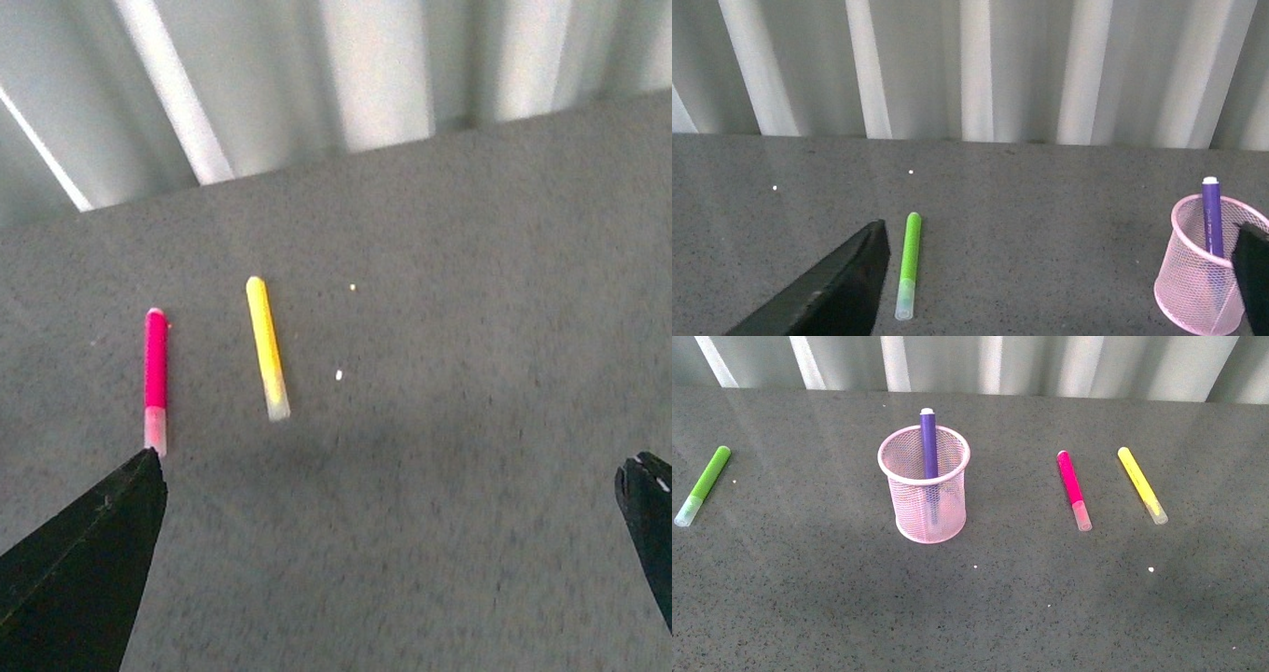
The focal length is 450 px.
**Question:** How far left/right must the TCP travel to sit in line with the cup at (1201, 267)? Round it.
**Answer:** Right by 0.14 m.

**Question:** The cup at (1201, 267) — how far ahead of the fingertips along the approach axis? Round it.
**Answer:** Approx. 0.18 m.

